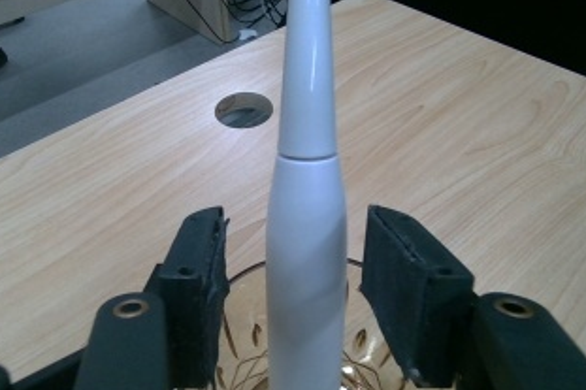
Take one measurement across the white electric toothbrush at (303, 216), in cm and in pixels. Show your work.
Real size ≈ 1.8 cm
Edges: (268, 216), (345, 216)
Apparent size = 345 − 268 = 77 px
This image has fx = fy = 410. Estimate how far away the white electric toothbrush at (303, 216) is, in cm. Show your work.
Depth = focal length × real size / apparent size = 410 × 1.8 / 77 = 9.6 cm
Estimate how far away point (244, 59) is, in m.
0.400
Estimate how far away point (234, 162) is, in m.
0.309
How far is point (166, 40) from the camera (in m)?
1.622
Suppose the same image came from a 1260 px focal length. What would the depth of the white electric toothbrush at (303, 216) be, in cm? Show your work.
Depth = focal length × real size / apparent size = 1260 × 1.8 / 77 = 29.5 cm
